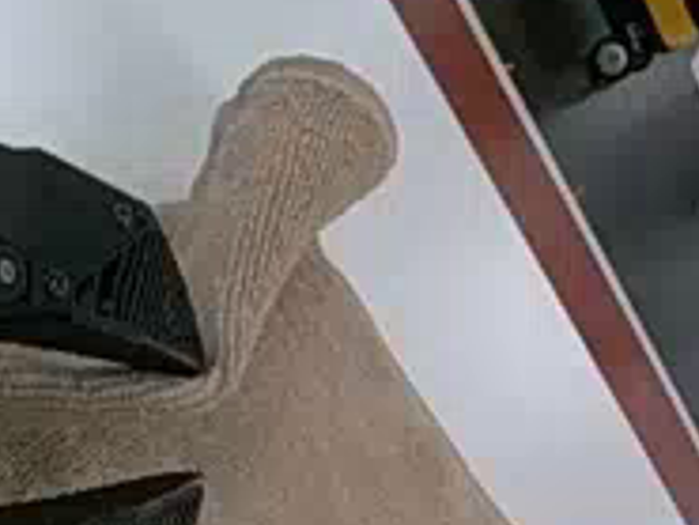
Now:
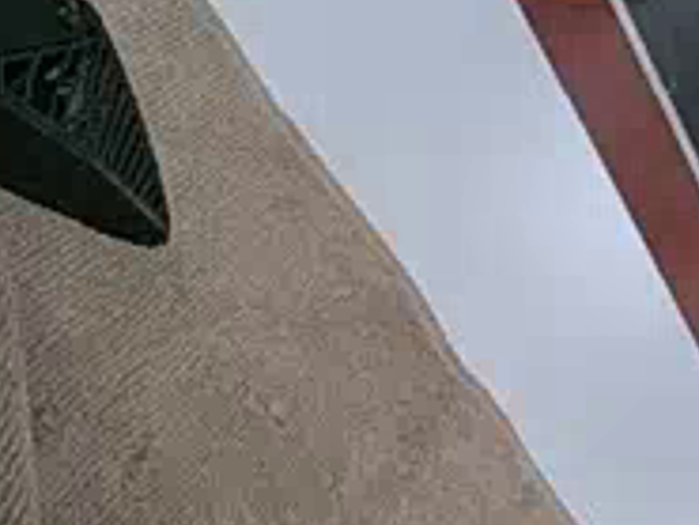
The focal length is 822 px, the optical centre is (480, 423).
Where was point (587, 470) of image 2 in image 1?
[468, 393]
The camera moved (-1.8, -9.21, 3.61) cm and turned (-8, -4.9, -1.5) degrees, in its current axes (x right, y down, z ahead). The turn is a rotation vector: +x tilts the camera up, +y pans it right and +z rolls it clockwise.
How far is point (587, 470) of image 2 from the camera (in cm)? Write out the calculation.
Match in image 1: (468, 393)
Lens distortion: small
With the camera's turn undone = (468, 393) rotated by (8, 4.9, 1.5) degrees = (541, 277)
Disparity in y = 277 - 470 = -193 px
Pixels from centre = 277 - 423 = -146 px
Depth = (focal length * move down - pixels from centre * move ahead) / disparity = (822 * (-9.21) - (-146) * 3.61) / (-193) = (-7570.62 - (-527.06)) / (-193) = -7043.56 / (-193) = 36.5 cm
